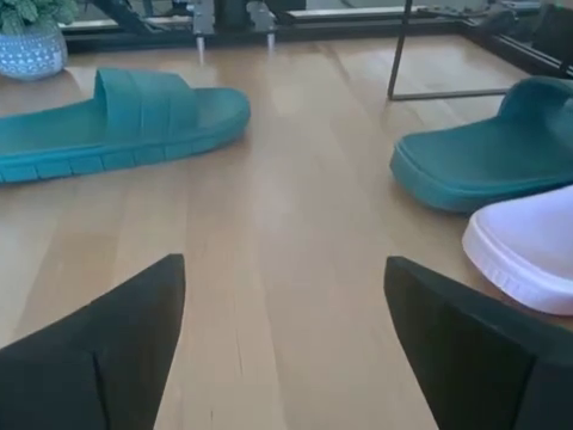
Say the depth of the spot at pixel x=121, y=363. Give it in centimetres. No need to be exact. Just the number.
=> 6
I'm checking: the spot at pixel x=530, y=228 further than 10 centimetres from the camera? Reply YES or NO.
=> YES.
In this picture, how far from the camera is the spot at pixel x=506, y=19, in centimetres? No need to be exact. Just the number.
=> 62
